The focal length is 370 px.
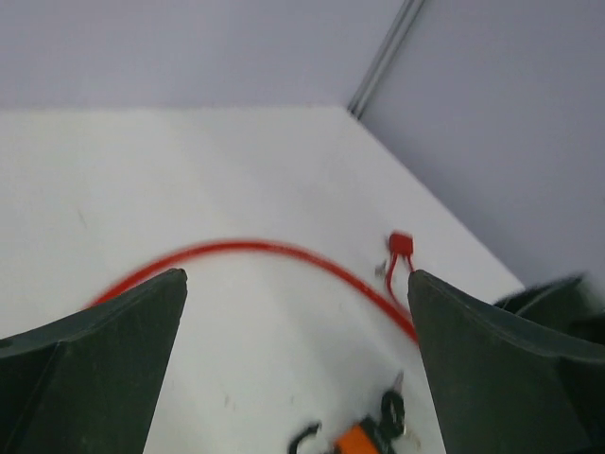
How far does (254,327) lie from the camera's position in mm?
377

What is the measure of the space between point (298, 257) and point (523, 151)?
0.458 metres

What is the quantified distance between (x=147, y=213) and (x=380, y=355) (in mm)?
310

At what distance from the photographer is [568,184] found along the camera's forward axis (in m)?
0.595

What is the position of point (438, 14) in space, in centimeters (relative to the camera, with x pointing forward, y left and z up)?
(68.9, -25.4, 41.2)

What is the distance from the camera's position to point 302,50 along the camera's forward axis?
0.642 meters

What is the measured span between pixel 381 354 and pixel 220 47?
1.589 feet

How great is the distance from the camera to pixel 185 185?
0.474m

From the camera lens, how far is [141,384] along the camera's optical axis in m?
0.109

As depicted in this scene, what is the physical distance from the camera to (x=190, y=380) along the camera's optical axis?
31.8 cm

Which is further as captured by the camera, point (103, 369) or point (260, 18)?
point (260, 18)

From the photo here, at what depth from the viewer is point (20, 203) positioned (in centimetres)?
36.7

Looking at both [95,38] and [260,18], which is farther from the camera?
[260,18]

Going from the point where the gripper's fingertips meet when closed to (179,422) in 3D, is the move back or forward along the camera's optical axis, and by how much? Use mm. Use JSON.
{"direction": "forward", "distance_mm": 145}

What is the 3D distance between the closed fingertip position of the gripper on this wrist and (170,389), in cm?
22.4

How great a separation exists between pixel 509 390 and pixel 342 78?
2.525ft

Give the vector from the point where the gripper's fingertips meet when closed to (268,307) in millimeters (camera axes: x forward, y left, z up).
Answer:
(250, 35, -64)

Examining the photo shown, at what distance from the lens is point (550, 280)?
2.109ft

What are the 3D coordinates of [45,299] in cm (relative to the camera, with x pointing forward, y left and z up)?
(31.7, 22.6, -5.9)

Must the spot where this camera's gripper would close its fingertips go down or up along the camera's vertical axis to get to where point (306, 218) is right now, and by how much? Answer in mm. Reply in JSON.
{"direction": "up", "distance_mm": 37}

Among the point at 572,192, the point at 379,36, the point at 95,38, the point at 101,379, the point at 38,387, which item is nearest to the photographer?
the point at 38,387

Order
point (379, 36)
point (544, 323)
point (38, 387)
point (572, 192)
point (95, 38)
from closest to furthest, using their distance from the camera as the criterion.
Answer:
point (38, 387)
point (544, 323)
point (95, 38)
point (572, 192)
point (379, 36)

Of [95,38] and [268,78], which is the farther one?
[268,78]

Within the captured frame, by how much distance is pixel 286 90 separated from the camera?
27.28 inches

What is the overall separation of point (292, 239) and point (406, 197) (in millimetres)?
284

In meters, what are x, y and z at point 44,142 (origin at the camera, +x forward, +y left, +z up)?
(0.431, 0.308, 0.106)

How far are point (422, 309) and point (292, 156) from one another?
0.511 metres
